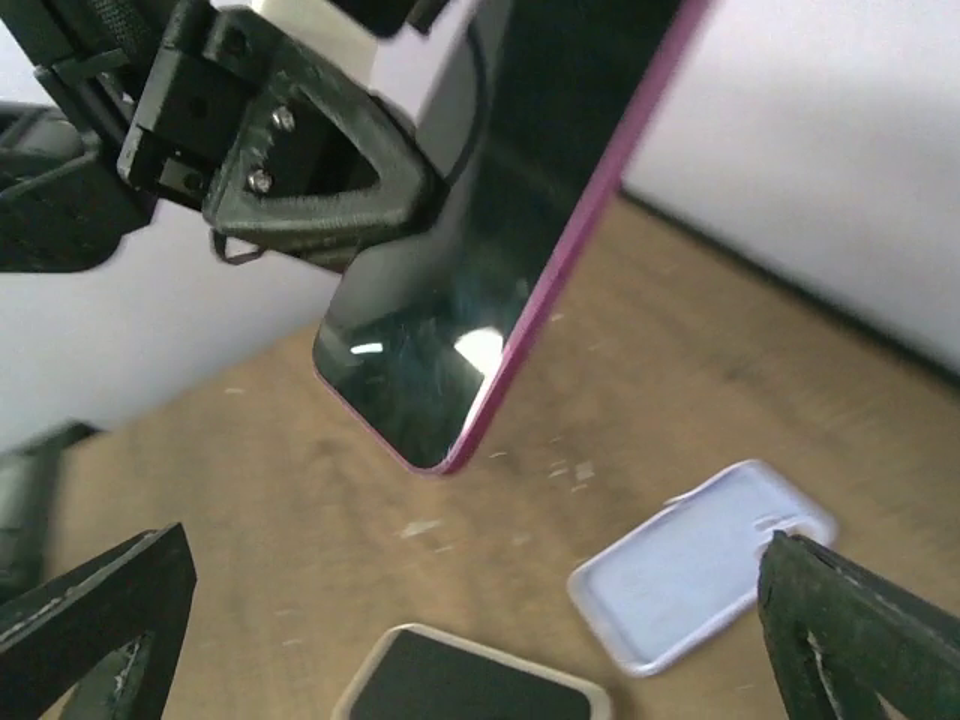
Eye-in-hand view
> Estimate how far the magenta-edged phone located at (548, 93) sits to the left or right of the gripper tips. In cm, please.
It's 1.4 centimetres right.
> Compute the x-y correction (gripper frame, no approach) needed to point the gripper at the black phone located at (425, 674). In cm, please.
Go 3.6 centimetres left and 25.6 centimetres down.
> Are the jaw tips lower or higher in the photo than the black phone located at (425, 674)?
In the photo, the jaw tips appear higher than the black phone located at (425, 674).
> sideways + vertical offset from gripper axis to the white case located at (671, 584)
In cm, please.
The gripper should go 11.8 centimetres right and 21.1 centimetres down.
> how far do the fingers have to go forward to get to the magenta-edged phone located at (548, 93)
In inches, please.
3.2 inches more.
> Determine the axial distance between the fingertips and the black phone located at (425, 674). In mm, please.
171 millimetres along the approach axis.
